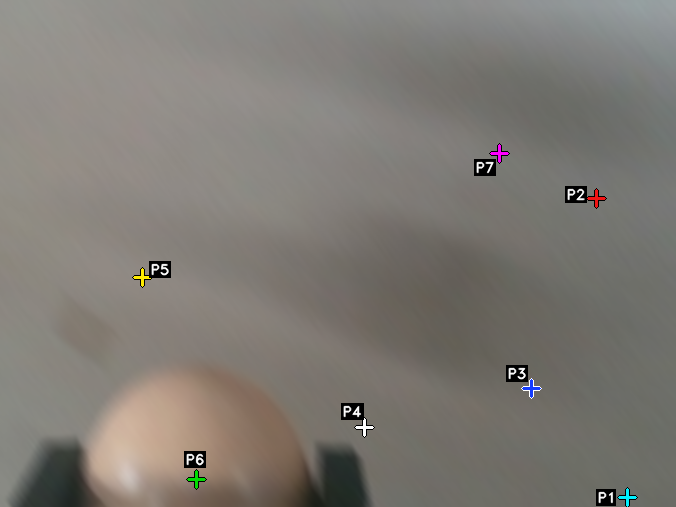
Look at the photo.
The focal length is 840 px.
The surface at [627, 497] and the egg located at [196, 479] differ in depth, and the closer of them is the egg located at [196, 479].
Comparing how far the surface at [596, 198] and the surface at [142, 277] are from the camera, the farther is the surface at [142, 277].
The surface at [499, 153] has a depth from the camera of 33.1 centimeters.
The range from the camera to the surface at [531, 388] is 35.6 centimeters.
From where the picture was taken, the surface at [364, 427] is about 38.0 centimeters away.
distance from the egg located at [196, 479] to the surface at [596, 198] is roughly 22.6 centimeters
